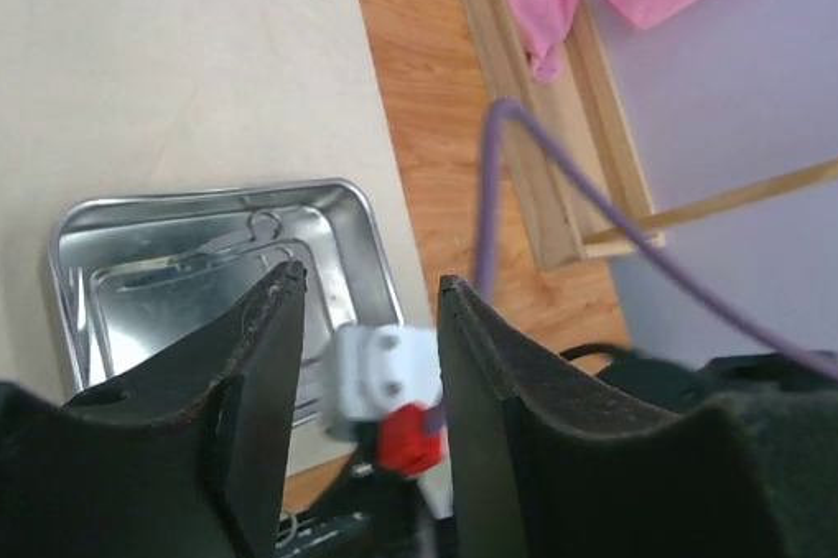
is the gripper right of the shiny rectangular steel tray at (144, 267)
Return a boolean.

true

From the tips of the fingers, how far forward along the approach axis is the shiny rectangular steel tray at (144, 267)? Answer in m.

I'd say 0.147 metres.

